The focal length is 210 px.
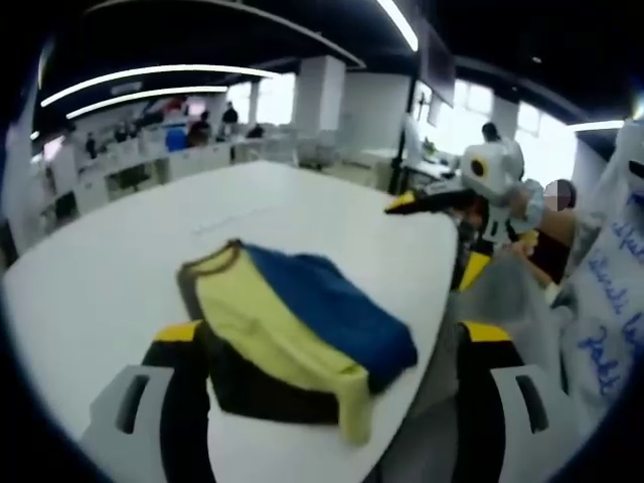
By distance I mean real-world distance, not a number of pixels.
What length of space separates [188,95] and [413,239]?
779.6cm

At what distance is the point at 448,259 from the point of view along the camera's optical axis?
1.683 feet

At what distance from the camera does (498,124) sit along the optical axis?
2.94 metres

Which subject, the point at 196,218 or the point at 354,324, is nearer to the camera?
the point at 354,324

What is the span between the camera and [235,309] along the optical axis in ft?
0.92

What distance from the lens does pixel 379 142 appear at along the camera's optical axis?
4.65 meters

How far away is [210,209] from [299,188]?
36.9 centimetres

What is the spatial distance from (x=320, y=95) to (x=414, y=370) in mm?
4656

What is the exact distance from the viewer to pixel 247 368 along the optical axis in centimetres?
21.7

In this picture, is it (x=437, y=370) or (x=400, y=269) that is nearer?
(x=437, y=370)

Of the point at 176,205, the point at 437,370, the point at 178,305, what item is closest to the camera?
the point at 437,370

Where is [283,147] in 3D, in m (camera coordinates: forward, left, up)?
(2.479, 0.589, 1.105)

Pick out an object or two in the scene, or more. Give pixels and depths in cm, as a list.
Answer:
- garment (292,332): 28.2 cm

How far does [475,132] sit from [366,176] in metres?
2.63

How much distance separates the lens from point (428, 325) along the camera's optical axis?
31.9 centimetres

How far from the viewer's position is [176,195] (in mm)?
677

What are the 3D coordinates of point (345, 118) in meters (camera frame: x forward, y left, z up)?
(4.784, -0.385, 2.940)

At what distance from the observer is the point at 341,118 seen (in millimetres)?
4832
